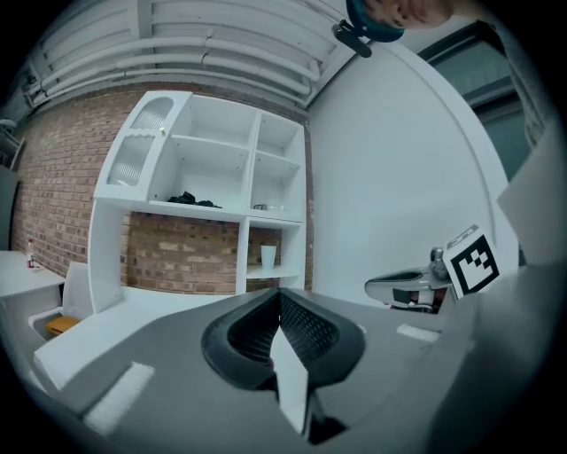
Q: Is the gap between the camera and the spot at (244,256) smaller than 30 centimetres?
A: no
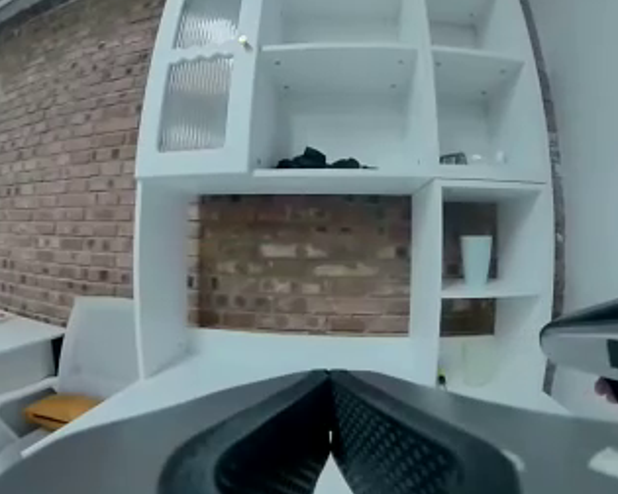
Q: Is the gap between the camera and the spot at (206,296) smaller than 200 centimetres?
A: yes
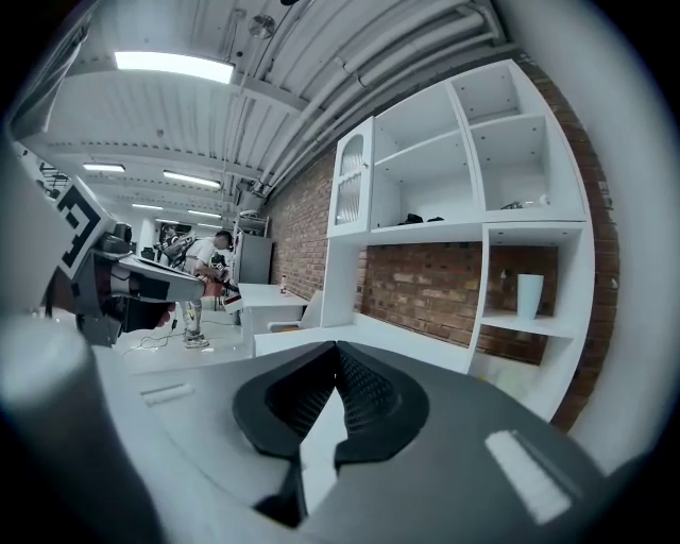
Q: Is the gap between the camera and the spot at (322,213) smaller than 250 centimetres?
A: yes
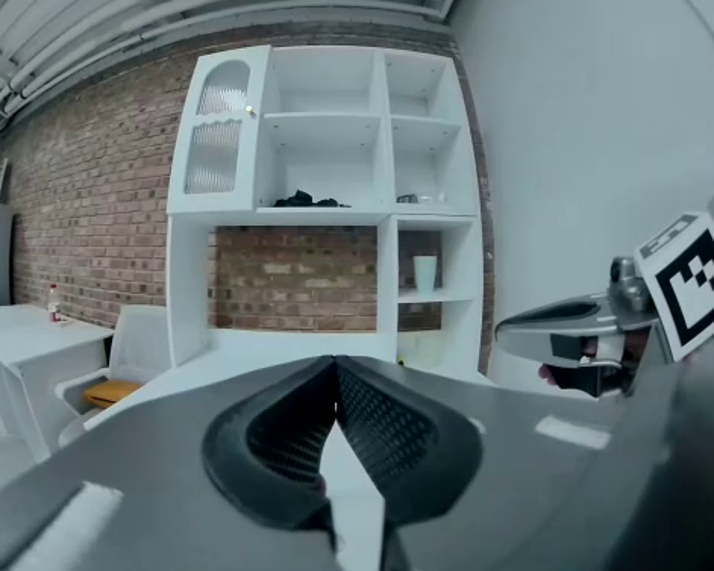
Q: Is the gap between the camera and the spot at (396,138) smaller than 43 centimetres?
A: no
